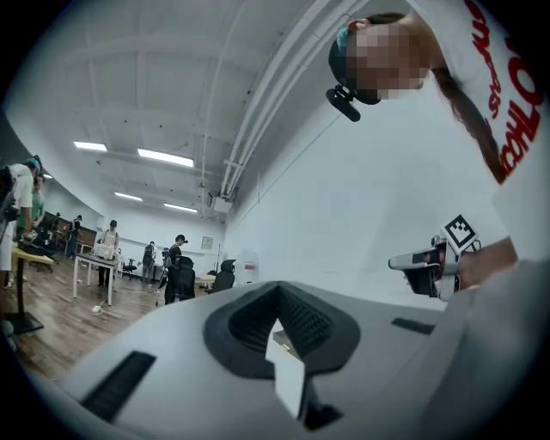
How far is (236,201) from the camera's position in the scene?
3.695 m

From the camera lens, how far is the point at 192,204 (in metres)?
4.173

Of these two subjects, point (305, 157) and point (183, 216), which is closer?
point (305, 157)

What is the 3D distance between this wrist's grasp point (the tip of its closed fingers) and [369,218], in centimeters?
62.2

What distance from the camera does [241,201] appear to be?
10.501ft

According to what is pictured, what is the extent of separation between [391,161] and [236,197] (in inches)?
147.32

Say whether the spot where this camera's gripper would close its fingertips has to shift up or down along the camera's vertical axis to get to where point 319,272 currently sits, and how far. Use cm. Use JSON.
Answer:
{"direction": "down", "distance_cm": 27.7}

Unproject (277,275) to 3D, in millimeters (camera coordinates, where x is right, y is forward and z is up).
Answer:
(6, 1168, -525)

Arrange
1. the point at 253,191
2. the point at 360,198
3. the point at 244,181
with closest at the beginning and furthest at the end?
the point at 360,198
the point at 253,191
the point at 244,181

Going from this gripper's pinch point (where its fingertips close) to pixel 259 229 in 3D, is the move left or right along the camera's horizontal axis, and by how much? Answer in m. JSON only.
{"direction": "left", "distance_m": 0.251}

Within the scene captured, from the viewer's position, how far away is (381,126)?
49.5 cm

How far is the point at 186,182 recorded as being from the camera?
3284 mm

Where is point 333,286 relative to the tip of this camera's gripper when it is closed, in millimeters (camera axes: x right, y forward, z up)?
(308, 533, -319)

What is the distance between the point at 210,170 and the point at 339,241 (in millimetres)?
3479

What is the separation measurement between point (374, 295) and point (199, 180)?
4.078 m

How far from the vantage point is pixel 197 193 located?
383.2cm

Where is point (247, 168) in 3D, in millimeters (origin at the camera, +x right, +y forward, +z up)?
(-766, 3191, 1341)

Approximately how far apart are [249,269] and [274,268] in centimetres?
47.3

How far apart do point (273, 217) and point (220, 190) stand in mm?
2550

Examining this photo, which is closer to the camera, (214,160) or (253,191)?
(253,191)

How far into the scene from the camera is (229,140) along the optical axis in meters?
2.373

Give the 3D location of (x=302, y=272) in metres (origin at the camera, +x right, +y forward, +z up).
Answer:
(0.185, 0.887, -0.382)

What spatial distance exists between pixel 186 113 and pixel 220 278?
2875 millimetres

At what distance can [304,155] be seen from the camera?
1.123 meters

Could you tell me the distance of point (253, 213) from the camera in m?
2.134

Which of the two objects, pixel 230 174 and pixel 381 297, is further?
pixel 230 174

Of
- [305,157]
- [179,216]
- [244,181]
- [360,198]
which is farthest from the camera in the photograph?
[179,216]
